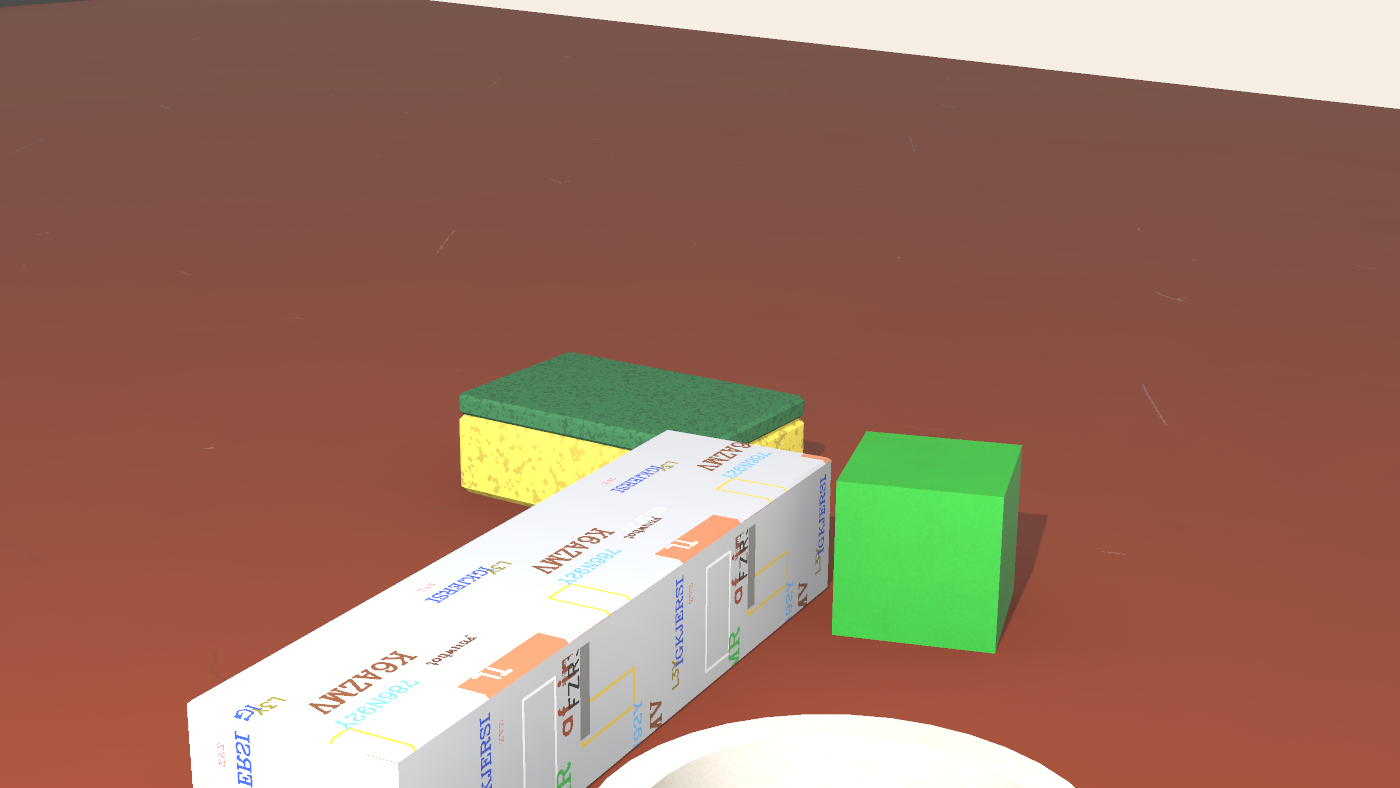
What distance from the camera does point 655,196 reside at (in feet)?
3.274

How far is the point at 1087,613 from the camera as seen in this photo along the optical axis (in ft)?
1.618

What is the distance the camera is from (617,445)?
0.538 metres

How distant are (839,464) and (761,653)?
0.464 feet

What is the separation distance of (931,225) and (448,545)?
45.7 centimetres

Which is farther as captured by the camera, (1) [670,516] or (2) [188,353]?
(2) [188,353]

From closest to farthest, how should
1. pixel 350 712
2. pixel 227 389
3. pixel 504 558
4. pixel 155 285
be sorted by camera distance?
pixel 350 712 < pixel 504 558 < pixel 227 389 < pixel 155 285

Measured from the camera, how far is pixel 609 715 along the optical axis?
1.337ft

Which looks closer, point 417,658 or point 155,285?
point 417,658

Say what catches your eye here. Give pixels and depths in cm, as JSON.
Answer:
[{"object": "cube", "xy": [926, 541], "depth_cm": 46.6}]

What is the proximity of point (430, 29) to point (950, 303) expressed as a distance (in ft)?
3.266

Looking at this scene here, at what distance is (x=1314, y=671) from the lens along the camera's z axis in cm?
46.1

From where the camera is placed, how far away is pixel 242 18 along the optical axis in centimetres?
175.7

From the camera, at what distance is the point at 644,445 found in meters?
0.503

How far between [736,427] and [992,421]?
0.137 m

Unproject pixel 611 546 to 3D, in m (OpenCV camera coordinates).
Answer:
(-0.020, 0.034, 0.435)

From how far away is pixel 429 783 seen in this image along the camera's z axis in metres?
0.349

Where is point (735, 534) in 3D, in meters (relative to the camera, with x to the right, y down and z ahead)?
(0.008, 0.032, 0.451)
